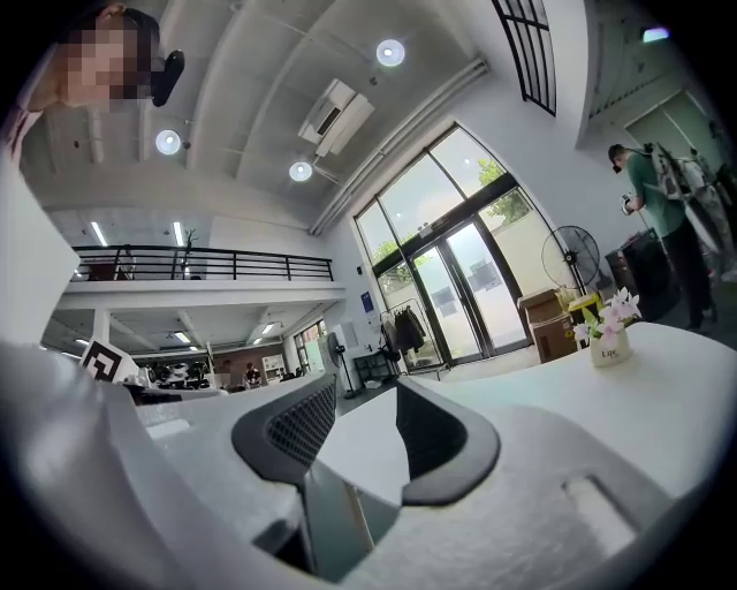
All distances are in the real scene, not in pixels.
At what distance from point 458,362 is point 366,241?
3562mm

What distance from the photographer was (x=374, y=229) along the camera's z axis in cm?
432.8

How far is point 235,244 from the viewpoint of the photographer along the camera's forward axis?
3.456 metres

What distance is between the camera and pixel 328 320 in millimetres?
5286

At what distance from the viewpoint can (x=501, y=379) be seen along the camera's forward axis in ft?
1.528

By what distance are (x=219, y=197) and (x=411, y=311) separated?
549.8 cm

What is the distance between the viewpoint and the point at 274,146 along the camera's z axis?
129.35 inches

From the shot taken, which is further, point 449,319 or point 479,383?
point 449,319

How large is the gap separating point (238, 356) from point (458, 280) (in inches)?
311.65

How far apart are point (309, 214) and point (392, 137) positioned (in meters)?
3.393

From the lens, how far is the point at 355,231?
452.4 cm

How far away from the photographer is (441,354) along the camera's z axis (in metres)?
3.124

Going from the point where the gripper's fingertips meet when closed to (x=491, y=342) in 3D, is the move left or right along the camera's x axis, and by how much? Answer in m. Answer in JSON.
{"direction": "right", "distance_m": 2.146}

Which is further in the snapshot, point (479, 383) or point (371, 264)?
point (371, 264)

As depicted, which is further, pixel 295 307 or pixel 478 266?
pixel 295 307

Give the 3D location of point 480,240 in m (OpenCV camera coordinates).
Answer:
(1.994, -0.876, 2.599)

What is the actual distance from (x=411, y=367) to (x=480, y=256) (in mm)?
2685

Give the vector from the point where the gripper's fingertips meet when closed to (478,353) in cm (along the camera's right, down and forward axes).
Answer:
(201.0, 103.2, 253.9)

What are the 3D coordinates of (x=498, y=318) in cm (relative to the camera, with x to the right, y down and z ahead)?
(220.5, 45.0, 244.6)

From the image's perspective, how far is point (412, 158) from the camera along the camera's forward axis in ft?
10.960

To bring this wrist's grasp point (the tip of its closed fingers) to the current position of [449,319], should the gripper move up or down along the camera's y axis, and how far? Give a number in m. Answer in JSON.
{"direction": "down", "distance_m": 0.479}

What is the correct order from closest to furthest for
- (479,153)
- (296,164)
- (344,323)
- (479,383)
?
1. (479,383)
2. (479,153)
3. (296,164)
4. (344,323)

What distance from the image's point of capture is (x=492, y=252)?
2.467 meters

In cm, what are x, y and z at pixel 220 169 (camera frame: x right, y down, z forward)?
(-388.8, -328.7, 332.2)

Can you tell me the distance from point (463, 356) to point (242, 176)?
22.231ft

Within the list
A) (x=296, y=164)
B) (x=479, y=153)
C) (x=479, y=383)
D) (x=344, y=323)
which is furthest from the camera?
(x=344, y=323)

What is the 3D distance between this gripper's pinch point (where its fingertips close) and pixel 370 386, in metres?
4.010
